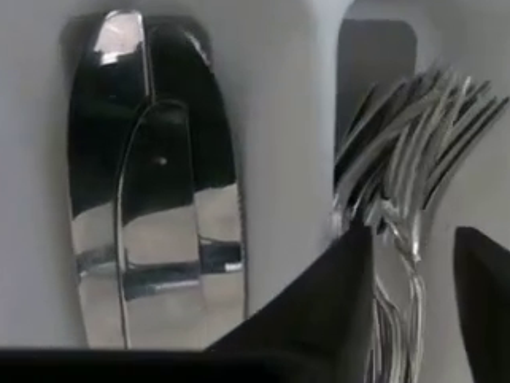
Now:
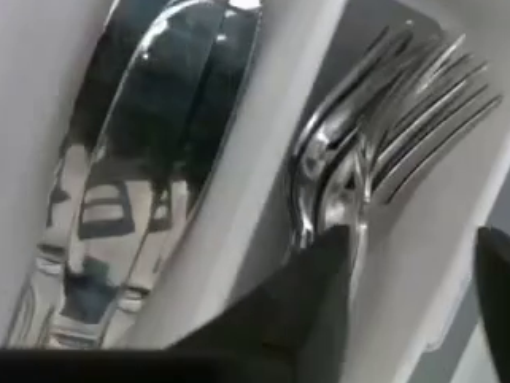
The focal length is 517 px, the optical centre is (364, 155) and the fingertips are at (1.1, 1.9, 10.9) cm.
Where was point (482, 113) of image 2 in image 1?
[493, 117]
